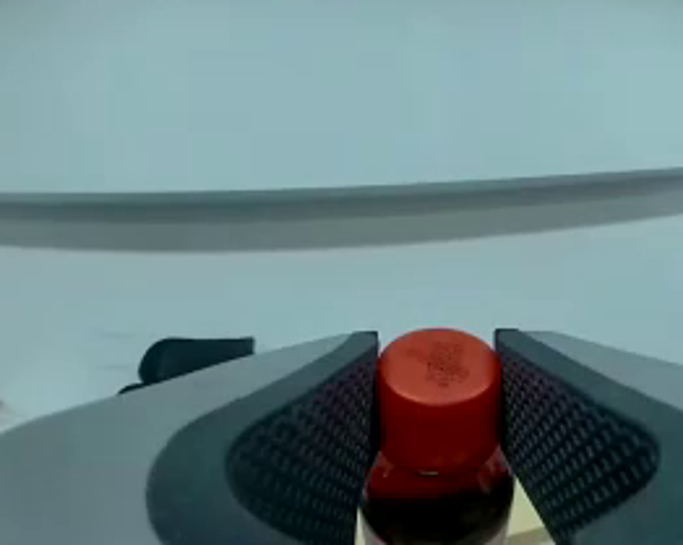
Prompt: Is it pixel (496,434) or pixel (621,345) that's farther from the camera?
Response: pixel (621,345)

Prompt: From this vantage point, how far off is pixel (334,56)? Report lengths in meters. Round it. Digits only.
Response: 1.2

Prompt: Pixel (204,293) is how far from the camera? Report lengths in meters. Round it. Digits only.
Response: 1.3

Prompt: Could you check if pixel (488,222) is closer to the camera than 0.79 metres? Return a boolean.
Response: false

Prompt: Camera-to-pixel (540,173) range? Report lengths in meters. Round it. Digits only.
Response: 1.1

Prompt: Length of the straight line joining pixel (621,345) and pixel (290,87)? Report lengths in meters. Round it. Digits only.
Response: 1.4

Prompt: Pixel (488,222) from pixel (334,56), distance? Report lengths in meters. Round it. Digits only.
Response: 0.8

